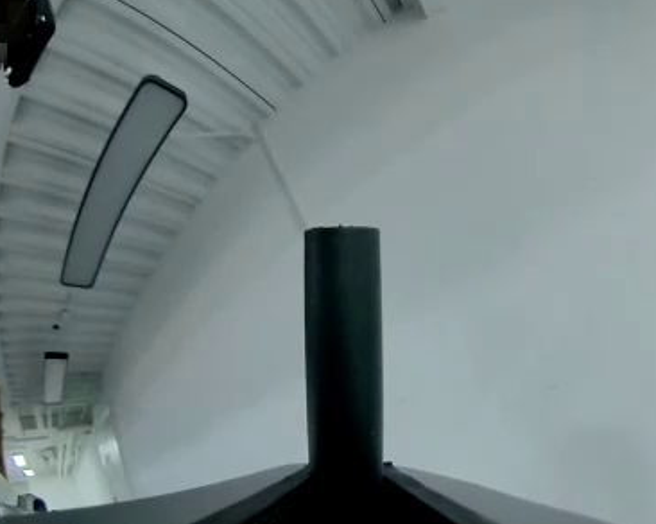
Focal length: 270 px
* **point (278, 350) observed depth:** 999 mm
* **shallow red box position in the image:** not in frame
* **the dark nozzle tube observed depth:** 85 mm
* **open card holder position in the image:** not in view
